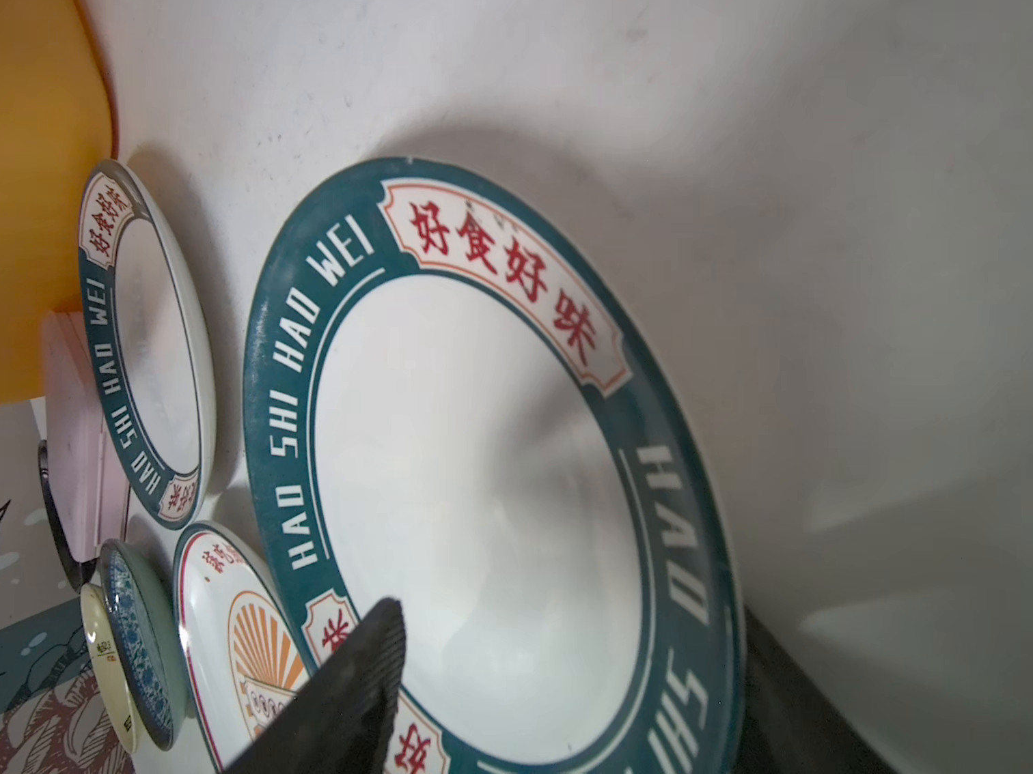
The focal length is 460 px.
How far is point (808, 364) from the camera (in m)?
0.079
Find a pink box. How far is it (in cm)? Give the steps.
Pixel: (85, 474)
Endpoints: (43, 319), (103, 540)
Apparent size = √((103 − 43)² + (540 − 319)²) = 229 px
Physical size ≈ 17.2 cm
Distance from the camera = focal length × physical size ÷ apparent size = 460 × 17.2 ÷ 229 = 34.6 cm
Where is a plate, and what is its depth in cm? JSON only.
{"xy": [149, 345], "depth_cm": 26.9}
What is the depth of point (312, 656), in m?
0.169
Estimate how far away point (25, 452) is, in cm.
62.8
